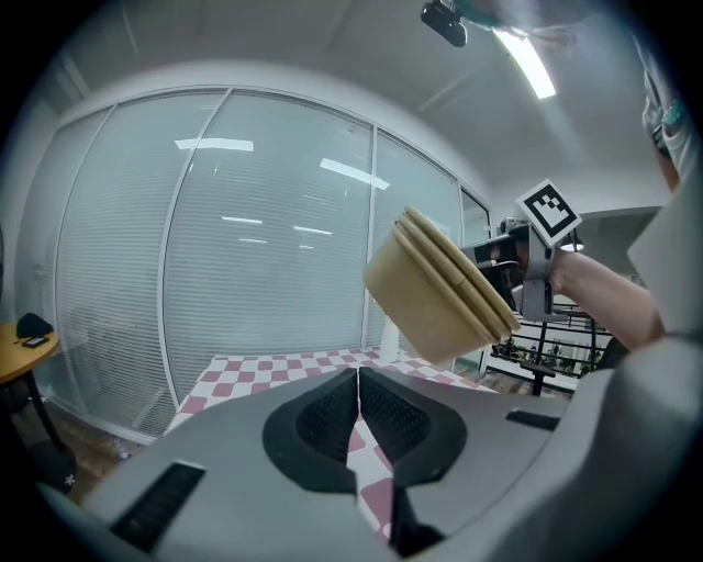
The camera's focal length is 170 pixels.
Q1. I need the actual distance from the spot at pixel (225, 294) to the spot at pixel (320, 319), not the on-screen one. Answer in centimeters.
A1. 49.5

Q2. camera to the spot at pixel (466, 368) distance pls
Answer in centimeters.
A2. 191.5

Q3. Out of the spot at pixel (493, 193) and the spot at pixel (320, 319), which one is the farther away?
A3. spot at pixel (493, 193)

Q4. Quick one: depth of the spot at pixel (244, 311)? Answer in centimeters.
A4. 71.1

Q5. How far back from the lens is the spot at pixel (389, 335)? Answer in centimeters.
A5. 79.1

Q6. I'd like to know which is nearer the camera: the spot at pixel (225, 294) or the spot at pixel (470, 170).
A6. spot at pixel (225, 294)

